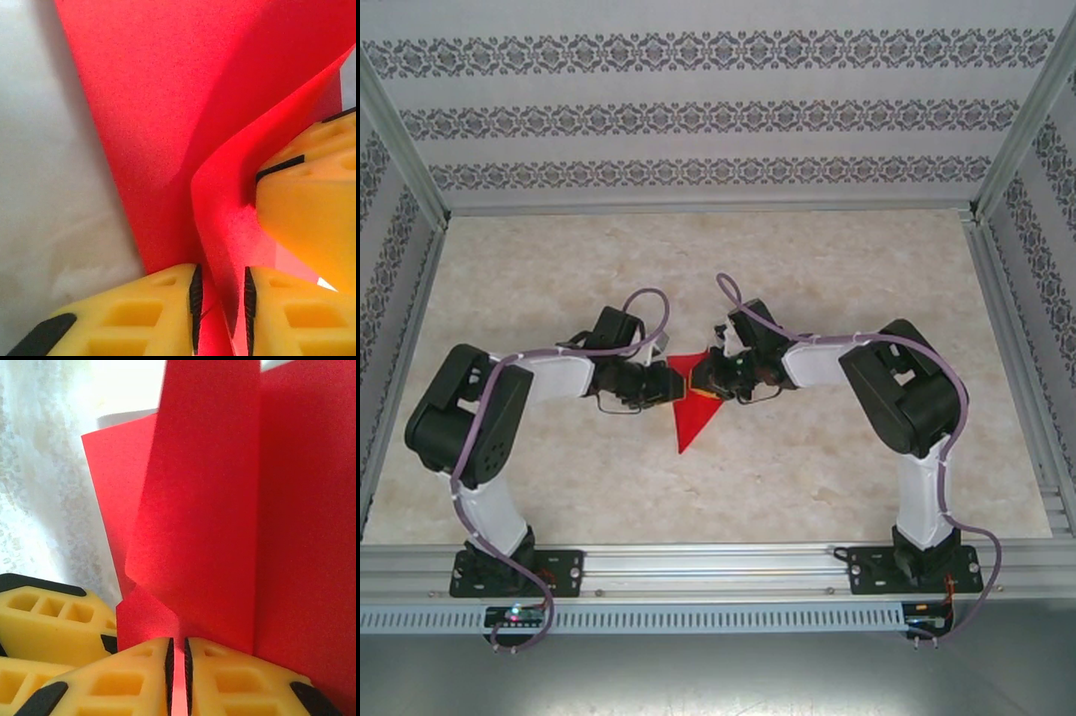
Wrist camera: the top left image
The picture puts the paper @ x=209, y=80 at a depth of 8.7 centimeters.
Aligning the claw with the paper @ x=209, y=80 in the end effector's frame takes 0.4 centimeters to the left and 5.2 centimeters up.
